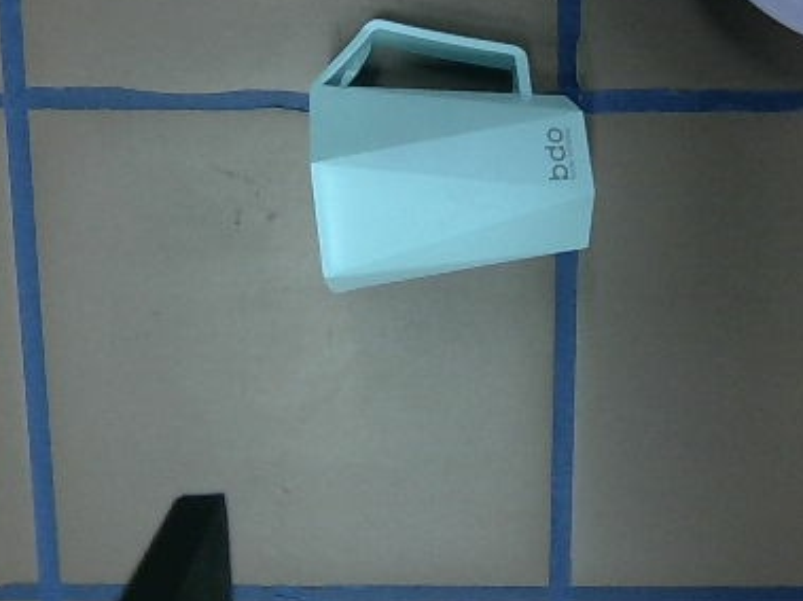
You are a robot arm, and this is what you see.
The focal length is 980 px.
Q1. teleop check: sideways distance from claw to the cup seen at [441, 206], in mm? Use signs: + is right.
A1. -16

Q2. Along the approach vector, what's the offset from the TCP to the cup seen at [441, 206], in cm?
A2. 21.0

